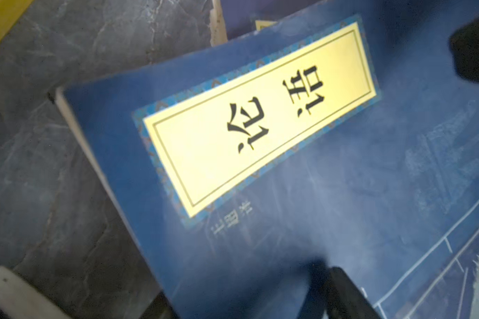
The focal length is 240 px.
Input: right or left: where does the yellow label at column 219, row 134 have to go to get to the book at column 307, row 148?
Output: Right.
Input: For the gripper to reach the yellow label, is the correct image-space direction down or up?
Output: Up.
